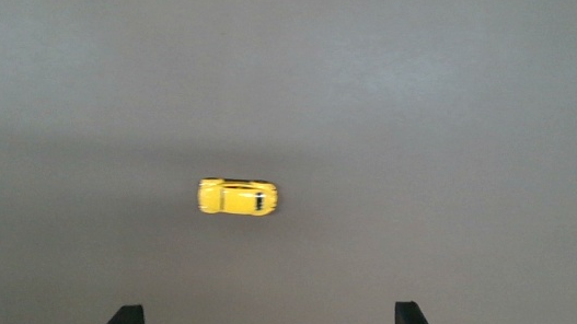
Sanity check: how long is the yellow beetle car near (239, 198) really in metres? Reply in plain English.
0.109 metres end to end.
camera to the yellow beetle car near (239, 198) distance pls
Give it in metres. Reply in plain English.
Approximately 0.568 metres.
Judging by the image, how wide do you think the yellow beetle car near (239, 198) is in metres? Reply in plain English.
Somewhere near 0.044 metres.
